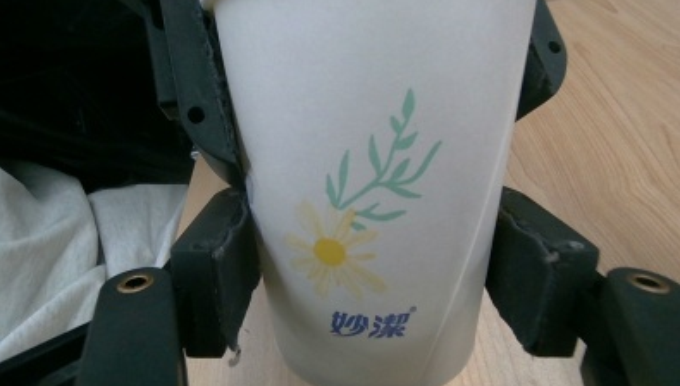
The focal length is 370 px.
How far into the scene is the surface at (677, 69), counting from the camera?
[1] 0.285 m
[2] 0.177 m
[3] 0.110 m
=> 1
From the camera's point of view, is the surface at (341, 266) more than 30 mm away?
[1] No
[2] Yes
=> 2
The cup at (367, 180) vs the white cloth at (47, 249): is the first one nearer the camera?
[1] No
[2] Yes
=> 2
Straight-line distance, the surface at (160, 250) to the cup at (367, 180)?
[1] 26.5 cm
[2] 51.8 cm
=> 1
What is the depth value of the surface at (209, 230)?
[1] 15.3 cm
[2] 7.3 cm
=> 2
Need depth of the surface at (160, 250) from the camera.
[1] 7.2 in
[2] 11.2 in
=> 2
